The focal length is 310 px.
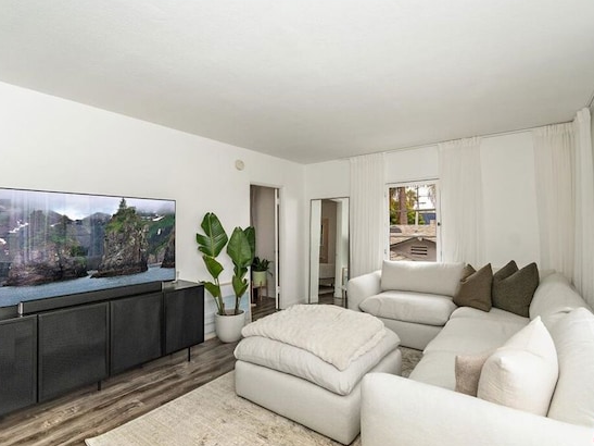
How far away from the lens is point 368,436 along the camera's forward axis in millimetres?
1361

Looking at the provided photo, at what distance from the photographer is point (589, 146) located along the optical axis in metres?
2.89

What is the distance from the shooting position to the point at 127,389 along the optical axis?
262 cm

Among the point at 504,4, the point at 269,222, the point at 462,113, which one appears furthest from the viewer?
the point at 269,222

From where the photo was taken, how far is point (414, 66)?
2247mm

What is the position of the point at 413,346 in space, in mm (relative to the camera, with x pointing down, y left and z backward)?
(1376, -1296, -3479)

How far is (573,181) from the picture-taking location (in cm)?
339

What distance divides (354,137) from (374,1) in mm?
2466

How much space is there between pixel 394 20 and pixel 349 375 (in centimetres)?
210

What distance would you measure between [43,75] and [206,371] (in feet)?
9.22

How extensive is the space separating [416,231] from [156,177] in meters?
3.56

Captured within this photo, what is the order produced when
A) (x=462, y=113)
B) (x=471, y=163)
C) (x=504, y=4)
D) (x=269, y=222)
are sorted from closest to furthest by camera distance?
(x=504, y=4) < (x=462, y=113) < (x=471, y=163) < (x=269, y=222)

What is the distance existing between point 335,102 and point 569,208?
2.86m

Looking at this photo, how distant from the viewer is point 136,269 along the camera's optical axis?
2.99 metres

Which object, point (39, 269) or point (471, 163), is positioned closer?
point (39, 269)

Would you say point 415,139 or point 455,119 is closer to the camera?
point 455,119

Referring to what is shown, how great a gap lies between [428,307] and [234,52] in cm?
305

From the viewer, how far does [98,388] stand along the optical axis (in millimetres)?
2601

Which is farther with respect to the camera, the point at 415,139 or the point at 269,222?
the point at 269,222

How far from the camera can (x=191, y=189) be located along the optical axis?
12.6 feet

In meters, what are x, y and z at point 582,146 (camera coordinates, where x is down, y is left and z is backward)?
(-0.72, -2.70, -2.94)

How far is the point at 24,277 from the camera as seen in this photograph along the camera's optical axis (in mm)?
2324

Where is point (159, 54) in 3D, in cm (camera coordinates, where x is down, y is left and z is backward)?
(-111, 91, -206)
